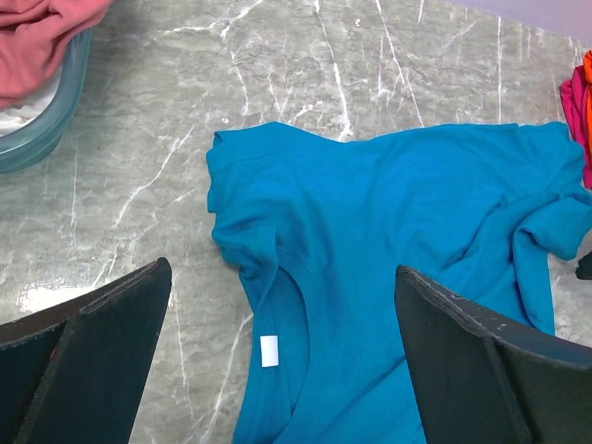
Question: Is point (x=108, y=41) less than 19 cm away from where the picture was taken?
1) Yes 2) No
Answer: 2

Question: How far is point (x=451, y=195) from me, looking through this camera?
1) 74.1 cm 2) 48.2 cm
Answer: 2

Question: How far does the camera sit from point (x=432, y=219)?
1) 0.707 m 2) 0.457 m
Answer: 2

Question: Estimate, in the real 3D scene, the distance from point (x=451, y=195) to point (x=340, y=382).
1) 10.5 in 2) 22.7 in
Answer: 1

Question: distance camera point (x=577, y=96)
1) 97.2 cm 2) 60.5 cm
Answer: 2

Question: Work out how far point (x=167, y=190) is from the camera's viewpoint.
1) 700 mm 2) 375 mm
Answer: 2

